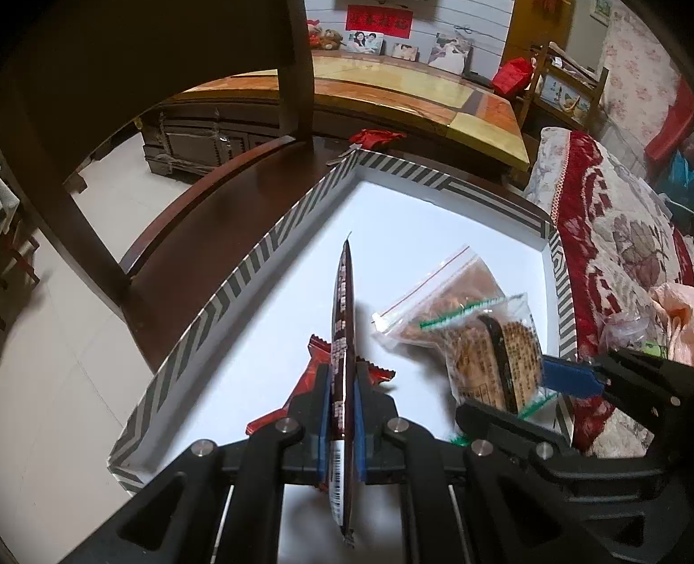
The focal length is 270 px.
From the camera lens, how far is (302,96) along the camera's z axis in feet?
0.981

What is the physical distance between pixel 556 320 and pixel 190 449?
0.238 metres

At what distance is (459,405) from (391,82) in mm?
771

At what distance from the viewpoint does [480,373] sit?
0.351 feet

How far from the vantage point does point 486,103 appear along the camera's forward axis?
645 mm

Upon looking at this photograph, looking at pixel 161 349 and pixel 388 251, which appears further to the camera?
pixel 388 251

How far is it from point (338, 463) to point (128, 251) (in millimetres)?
258

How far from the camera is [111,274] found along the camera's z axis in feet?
0.532

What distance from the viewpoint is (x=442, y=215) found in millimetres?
253

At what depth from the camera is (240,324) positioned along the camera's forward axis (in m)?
0.164

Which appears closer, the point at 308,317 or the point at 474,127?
the point at 308,317

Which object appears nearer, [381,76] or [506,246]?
[506,246]

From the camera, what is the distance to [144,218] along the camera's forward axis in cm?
85.6

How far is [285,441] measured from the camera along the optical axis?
6.9 cm

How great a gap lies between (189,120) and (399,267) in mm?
944

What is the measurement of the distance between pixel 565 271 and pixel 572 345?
71 mm

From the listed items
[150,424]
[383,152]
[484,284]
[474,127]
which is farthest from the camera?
[474,127]

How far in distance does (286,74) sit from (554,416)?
0.437 m

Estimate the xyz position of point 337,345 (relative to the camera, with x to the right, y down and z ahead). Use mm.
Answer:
(-4, 27, 113)

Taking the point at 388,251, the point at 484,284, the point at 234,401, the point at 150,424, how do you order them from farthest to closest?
1. the point at 388,251
2. the point at 484,284
3. the point at 234,401
4. the point at 150,424

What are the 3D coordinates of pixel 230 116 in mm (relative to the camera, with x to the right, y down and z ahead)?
(-331, -487, 634)

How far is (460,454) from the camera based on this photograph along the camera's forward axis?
0.211ft

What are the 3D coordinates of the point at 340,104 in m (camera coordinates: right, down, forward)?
(-0.011, -0.357, 0.467)
